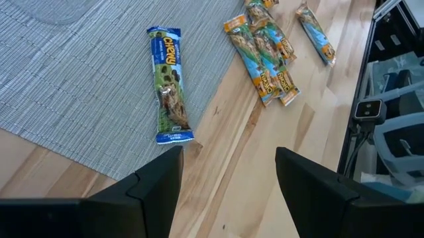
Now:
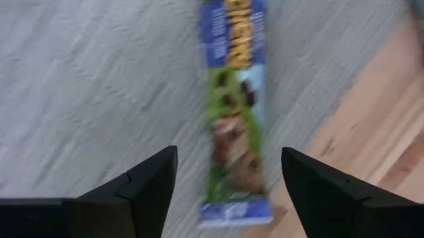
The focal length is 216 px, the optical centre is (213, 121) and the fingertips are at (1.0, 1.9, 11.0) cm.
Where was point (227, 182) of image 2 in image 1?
[169, 117]
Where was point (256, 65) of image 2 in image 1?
[177, 64]
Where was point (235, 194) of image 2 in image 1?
[174, 127]
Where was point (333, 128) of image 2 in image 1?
[217, 101]
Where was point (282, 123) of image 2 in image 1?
[192, 95]
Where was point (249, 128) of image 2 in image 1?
[178, 90]
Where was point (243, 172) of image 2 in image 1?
[177, 112]
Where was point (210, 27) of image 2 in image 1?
[157, 47]
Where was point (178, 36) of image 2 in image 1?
[140, 52]
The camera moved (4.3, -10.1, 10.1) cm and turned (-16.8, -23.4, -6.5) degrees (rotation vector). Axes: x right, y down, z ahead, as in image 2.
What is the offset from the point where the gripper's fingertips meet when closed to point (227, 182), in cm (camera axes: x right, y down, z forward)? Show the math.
Same point in image 1: (169, 117)
Lens distortion: small
With the camera's turn undone = (169, 117) rotated by (16.8, 23.4, 6.5) degrees = (264, 50)
Disparity in y = 50 − 182 = -132 px
Pixels from centre = 50 − 121 = -71 px
Depth = (focal length × move down − pixels from centre × move ahead) / disparity = (216 × (-10.1) − (-71) × 10.1) / (-132) = (-2181.6 − (-717.1)) / (-132) = -1464.5 / (-132) = 11.1 cm
Right of the camera = (x − centre x) × depth / focal length = (227 − 213) × 11.1 / 216 = 0.7 cm
Down from the camera = (y − centre y) × depth / focal length = (182 − 121) × 11.1 / 216 = 3.1 cm
Offset = (right, down, depth) − fingertips = (0.7, 3.1, 11.1) − (1.0, 1.9, 11.0) = (-0.3, 1.2, 0.1) cm
Between the fingers? maybe
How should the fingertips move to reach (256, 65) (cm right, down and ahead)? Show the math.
Same point in image 1: (177, 64)
Lens distortion: small
With the camera's turn undone = (177, 64) rotated by (16.8, 23.4, 6.5) degrees = (280, -14)
Disparity in y = -14 − 65 = -79 px
Pixels from centre = -14 − 121 = -135 px
Depth = (focal length × move down − pixels from centre × move ahead) / disparity = (216 × (-10.1) − (-135) × 10.1) / (-79) = (-2181.6 − (-1363.5)) / (-79) = -818.1 / (-79) = 10.4 cm
Right of the camera = (x − centre x) × depth / focal length = (256 − 213) × 10.4 / 216 = 2.1 cm
Down from the camera = (y − centre y) × depth / focal length = (65 − 121) × 10.4 / 216 = -2.7 cm
Offset = (right, down, depth) − fingertips = (2.1, -2.7, 10.4) − (1.0, 1.9, 11.0) = (1.1, -4.6, -0.6) cm
Between the fingers? no
